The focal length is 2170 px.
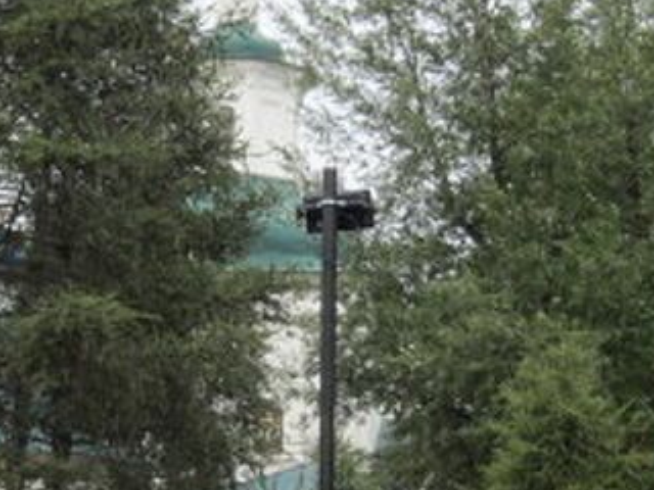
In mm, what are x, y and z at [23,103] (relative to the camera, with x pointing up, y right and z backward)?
(1403, -2998, -21399)

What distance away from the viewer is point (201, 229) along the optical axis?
22.6 metres

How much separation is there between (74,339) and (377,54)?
19606mm

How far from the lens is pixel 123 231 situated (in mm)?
21569

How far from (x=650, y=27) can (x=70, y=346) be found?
69.0ft

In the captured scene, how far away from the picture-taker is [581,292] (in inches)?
1426

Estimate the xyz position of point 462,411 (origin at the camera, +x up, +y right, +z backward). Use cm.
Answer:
(-289, 236, -3755)

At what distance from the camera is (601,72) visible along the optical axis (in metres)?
38.2

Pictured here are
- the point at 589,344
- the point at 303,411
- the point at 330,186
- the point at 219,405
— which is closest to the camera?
the point at 330,186

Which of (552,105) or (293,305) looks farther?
(552,105)

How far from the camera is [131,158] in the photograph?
826 inches

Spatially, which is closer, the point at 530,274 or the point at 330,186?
the point at 330,186

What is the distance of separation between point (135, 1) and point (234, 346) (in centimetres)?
364

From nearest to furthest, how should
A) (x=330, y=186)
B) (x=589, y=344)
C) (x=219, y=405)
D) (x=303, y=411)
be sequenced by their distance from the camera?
(x=330, y=186) → (x=219, y=405) → (x=589, y=344) → (x=303, y=411)

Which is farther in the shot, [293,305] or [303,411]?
[303,411]

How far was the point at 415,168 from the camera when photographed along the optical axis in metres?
38.9

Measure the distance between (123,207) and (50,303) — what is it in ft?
4.59

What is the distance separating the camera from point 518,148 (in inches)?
1505

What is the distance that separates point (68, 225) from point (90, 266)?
0.48m

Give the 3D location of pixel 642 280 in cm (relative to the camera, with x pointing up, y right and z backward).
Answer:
(-60, 530, -3649)

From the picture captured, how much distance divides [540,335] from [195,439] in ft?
43.2

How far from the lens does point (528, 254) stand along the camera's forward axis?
121 feet

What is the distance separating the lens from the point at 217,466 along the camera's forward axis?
75.7ft
